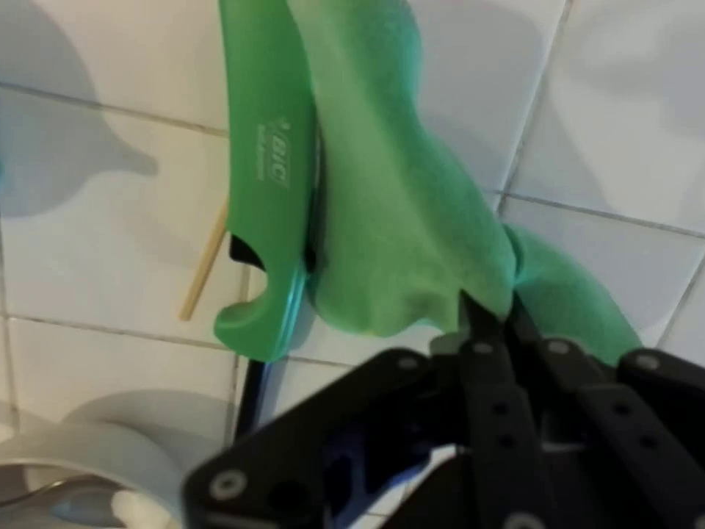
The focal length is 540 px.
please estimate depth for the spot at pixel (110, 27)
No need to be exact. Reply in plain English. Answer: The estimated depth of the spot at pixel (110, 27) from the camera is 22 centimeters.
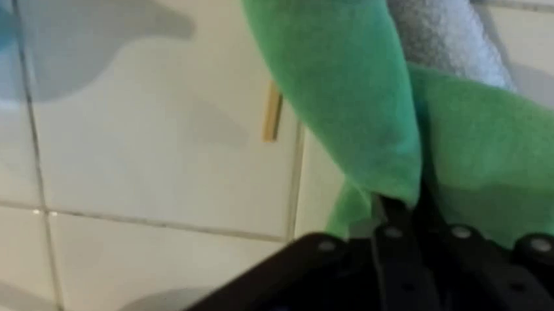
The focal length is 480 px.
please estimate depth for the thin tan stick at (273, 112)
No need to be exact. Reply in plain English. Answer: The estimated depth of the thin tan stick at (273, 112) from the camera is 19 centimeters.
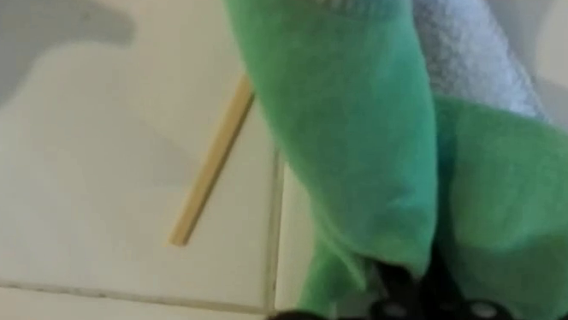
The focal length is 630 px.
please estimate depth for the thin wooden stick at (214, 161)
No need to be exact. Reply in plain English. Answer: The estimated depth of the thin wooden stick at (214, 161) from the camera is 19 centimeters.
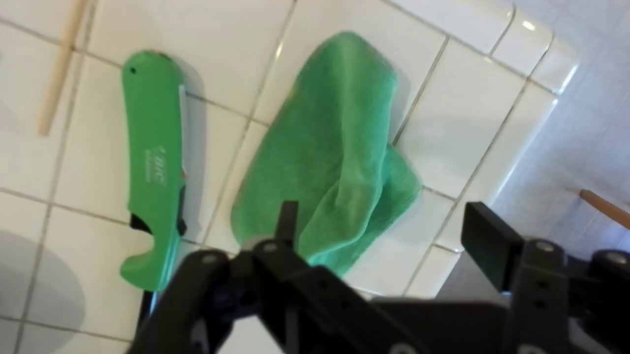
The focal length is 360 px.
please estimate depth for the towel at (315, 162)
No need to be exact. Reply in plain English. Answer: The estimated depth of the towel at (315, 162) from the camera is 28 centimeters.
